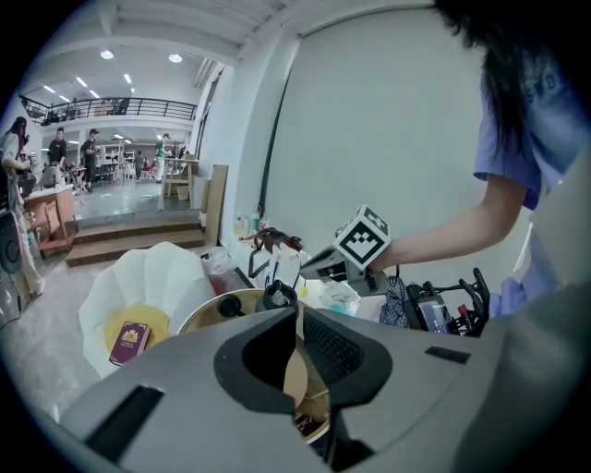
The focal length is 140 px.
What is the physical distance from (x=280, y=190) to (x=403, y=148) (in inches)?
34.55

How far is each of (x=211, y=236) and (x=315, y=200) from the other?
1.499 m

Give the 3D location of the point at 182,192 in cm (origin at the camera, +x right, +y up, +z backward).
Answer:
(-217.6, 85.6, -212.7)

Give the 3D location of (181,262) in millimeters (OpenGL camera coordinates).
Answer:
(-638, -138, -631)

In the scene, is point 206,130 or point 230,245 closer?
point 230,245

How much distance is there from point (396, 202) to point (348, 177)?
0.282 meters

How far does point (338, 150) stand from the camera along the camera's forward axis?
27.77 inches

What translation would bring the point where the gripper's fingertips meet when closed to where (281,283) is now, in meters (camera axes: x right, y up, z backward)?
(-0.061, -0.093, -0.327)

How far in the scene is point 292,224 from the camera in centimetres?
104.8

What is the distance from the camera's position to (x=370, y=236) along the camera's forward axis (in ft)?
0.646

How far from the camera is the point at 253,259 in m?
1.023

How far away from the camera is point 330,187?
2.565 ft

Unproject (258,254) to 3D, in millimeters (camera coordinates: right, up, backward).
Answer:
(-305, -129, -1046)

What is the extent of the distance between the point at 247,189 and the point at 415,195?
3.970 feet

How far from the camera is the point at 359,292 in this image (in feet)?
0.843

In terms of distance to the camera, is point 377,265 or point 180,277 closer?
point 377,265

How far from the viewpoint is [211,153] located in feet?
5.647

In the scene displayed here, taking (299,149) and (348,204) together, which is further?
(299,149)

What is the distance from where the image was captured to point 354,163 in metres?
0.658

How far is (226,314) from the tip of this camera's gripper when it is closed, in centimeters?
48.7

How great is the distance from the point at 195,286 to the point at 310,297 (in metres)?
0.610

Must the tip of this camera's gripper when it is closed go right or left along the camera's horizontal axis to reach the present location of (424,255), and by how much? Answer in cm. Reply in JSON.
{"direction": "right", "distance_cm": 22.3}

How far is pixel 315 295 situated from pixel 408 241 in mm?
632

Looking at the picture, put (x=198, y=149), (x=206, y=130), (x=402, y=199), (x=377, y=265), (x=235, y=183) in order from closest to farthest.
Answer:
(x=377, y=265) < (x=402, y=199) < (x=235, y=183) < (x=206, y=130) < (x=198, y=149)

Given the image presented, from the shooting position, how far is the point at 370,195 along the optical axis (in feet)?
2.059

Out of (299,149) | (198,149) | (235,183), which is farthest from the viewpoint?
(198,149)

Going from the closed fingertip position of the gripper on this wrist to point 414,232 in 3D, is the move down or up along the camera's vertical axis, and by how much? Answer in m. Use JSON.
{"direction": "up", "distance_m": 0.078}
